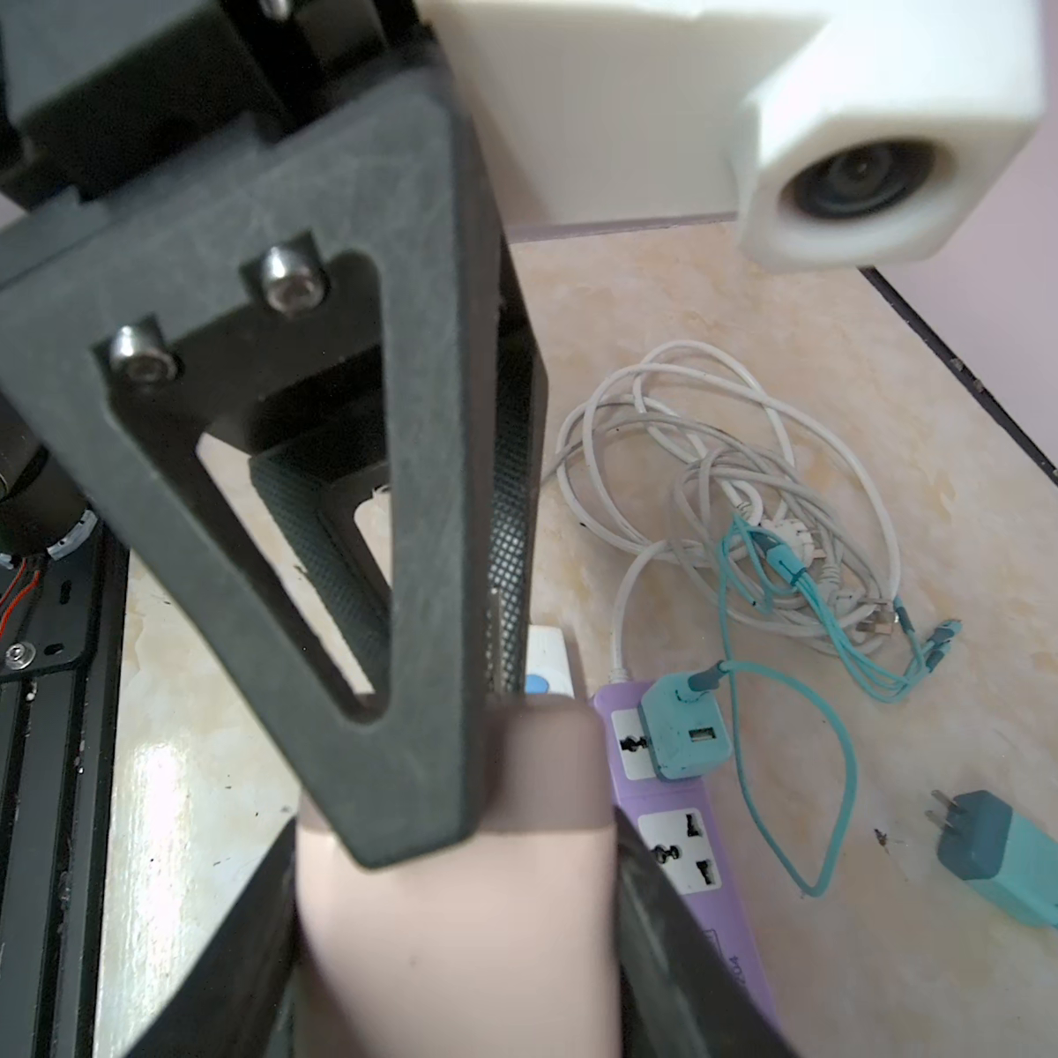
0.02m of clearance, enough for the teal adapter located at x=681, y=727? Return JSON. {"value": false}
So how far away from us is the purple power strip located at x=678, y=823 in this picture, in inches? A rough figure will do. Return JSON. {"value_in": 12}
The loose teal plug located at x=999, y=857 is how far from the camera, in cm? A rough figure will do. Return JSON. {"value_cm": 30}
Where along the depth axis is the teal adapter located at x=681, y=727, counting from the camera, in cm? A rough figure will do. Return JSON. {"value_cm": 28}
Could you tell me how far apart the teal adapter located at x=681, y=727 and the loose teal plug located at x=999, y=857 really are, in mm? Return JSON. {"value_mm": 186}
